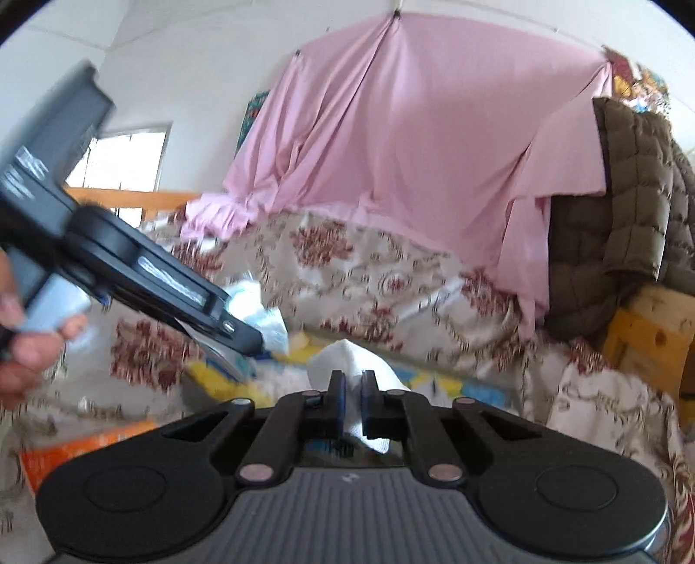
Q: which one is more distant the point at (348, 128) or the point at (551, 398)
A: The point at (348, 128)
Q: Please tell me the depth of the point at (428, 143) as seen from the camera.
A: 0.941 m
Q: Let me know the depth of the point at (285, 282).
A: 0.585 m
Q: I want to know how far the point at (521, 128) is from the camera.
A: 0.853 m
